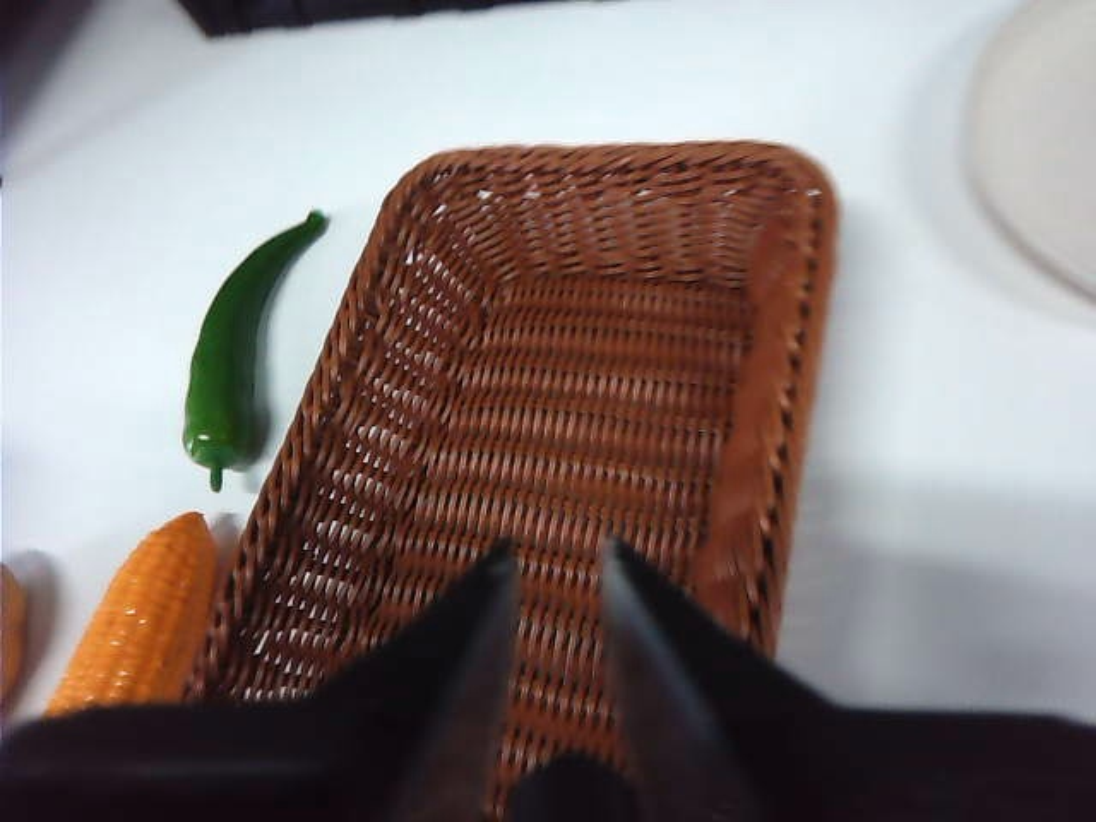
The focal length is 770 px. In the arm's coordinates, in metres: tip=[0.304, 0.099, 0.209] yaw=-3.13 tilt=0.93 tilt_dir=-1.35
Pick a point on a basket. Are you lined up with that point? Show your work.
Basket: pixel (569, 358)
Spot straight below the gripper: (695, 743)
Error right in the image ≈ -0.045 m
Error up in the image ≈ 0.166 m
Image right, in the arm's axes = (cos(yaw), sin(yaw)) = (cos(-3.13), sin(-3.13)) = (-1.000, -0.012)
Image up, in the arm's axes = (-sin(yaw), cos(yaw)) = (0.012, -1.000)
Move = error right × image right + error up × image up = -0.045 × (-1.000, -0.012) + 0.166 × (0.012, -1.000) = (0.047, -0.165) m
Target = tip + move = (0.304, 0.099) + (0.047, -0.165) = (0.351, -0.066) m
Length of the move = √(0.047² + (-0.165)²) = 0.172 m
Lined up (within 0.02 m)? 0.172 ≥ 0.02, so no
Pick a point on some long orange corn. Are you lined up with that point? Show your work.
Long orange corn: pixel (142, 637)
Spot straight below the gripper: (695, 743)
Error right in the image ≈ -0.205 m
Error up in the image ≈ 0.035 m
Image right, in the arm's axes = (cos(yaw), sin(yaw)) = (cos(-3.13), sin(-3.13)) = (-1.000, -0.012)
Image up, in the arm's axes = (-sin(yaw), cos(yaw)) = (0.012, -1.000)
Move = error right × image right + error up × image up = -0.205 × (-1.000, -0.012) + 0.035 × (0.012, -1.000) = (0.205, -0.033) m
Target = tip + move = (0.304, 0.099) + (0.205, -0.033) = (0.509, 0.066) m
Length of the move = √(0.205² + (-0.033)²) = 0.208 m
Lined up (within 0.02 m)? 0.208 ≥ 0.02, so no
